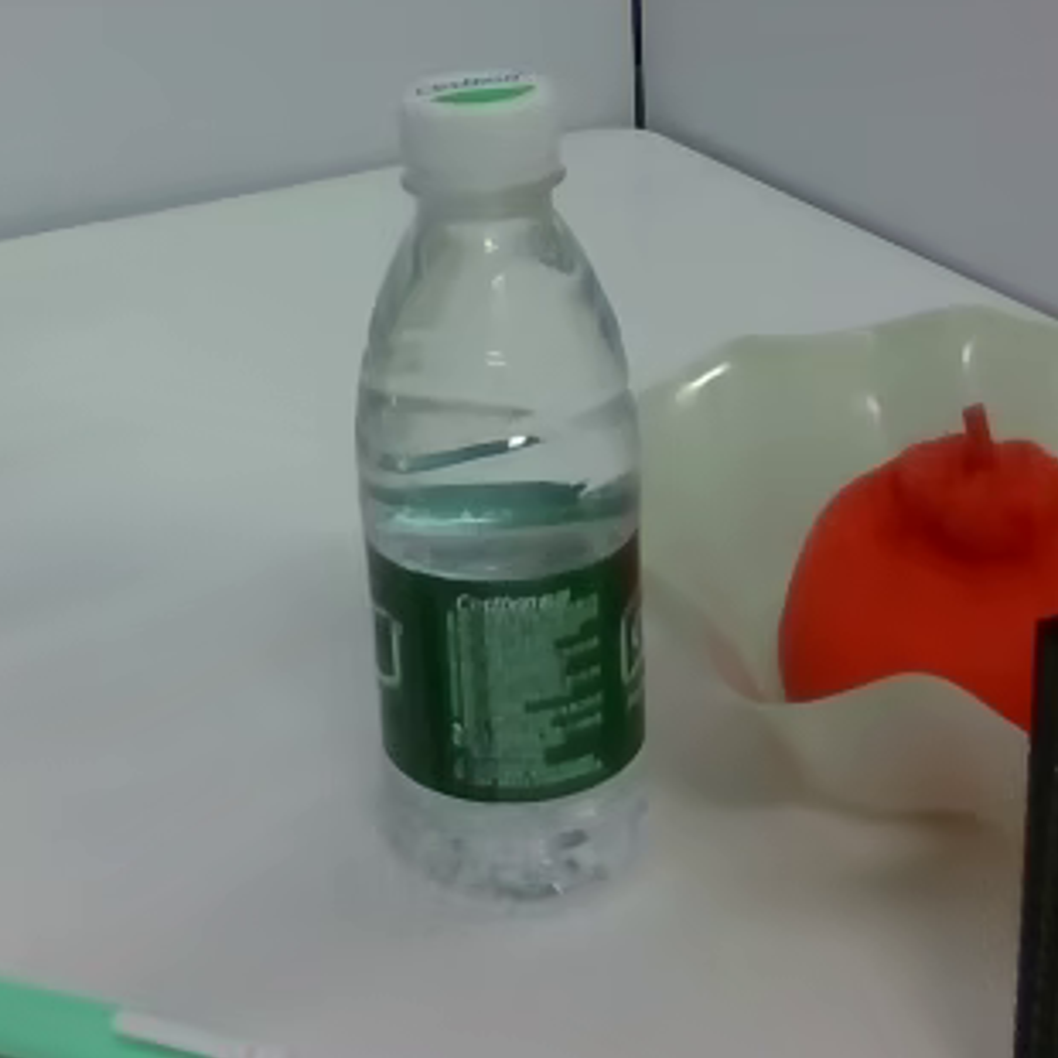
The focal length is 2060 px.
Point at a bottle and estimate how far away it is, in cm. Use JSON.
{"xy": [499, 523], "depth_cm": 41.7}
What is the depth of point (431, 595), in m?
0.425
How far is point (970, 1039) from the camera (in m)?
0.403
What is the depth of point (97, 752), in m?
0.520
